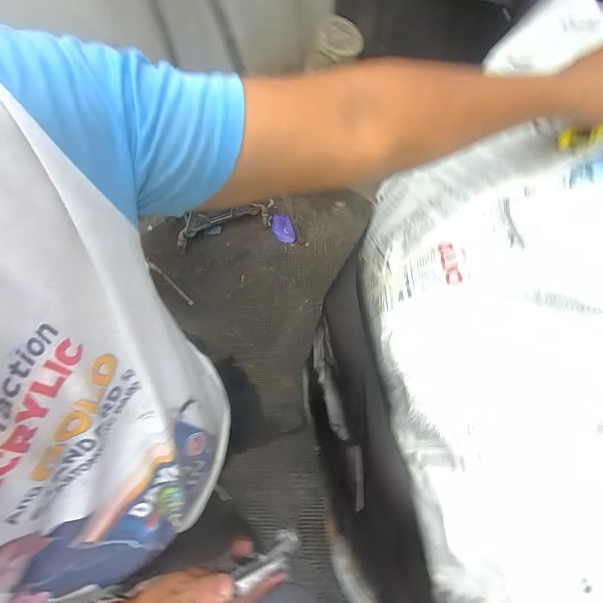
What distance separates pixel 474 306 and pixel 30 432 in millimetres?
438

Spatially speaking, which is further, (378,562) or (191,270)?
(191,270)

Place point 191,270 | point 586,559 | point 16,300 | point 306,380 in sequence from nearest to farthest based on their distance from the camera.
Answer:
1. point 16,300
2. point 586,559
3. point 306,380
4. point 191,270

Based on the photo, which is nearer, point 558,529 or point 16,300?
point 16,300

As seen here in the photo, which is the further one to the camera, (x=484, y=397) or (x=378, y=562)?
(x=378, y=562)

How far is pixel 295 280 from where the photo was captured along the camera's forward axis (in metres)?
1.729

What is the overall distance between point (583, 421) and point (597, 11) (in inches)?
25.26

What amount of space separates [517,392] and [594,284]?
143 millimetres

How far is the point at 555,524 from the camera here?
27.5 centimetres

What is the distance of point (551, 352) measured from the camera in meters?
0.323

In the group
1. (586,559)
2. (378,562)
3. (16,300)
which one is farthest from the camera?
(378,562)

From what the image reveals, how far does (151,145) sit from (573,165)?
1.643 feet

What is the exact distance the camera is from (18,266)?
0.175 meters

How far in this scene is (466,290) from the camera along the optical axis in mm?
381

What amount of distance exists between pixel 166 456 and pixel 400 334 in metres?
0.323

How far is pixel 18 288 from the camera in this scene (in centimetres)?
17.8

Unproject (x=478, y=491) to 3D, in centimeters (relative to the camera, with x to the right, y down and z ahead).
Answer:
(18.1, 19.4, 30.7)

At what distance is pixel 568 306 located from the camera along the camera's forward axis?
1.067 feet

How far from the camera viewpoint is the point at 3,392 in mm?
185

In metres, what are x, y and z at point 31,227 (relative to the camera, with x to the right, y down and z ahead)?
(-0.156, -0.043, 0.174)

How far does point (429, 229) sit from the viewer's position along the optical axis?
0.429 m

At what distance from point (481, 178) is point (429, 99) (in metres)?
0.200

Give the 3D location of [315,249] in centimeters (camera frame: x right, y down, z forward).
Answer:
(8.2, -31.1, 179.0)
